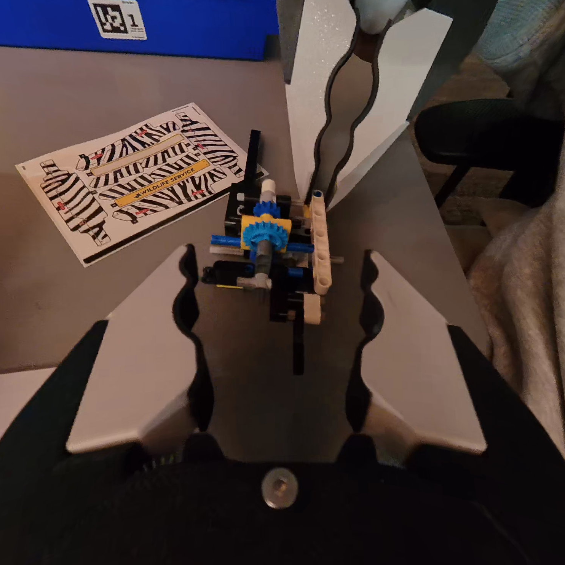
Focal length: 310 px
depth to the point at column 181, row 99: 28 centimetres
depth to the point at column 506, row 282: 20 centimetres
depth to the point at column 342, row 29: 14 centimetres
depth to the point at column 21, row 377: 15 centimetres
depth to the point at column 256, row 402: 16 centimetres
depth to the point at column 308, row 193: 18 centimetres
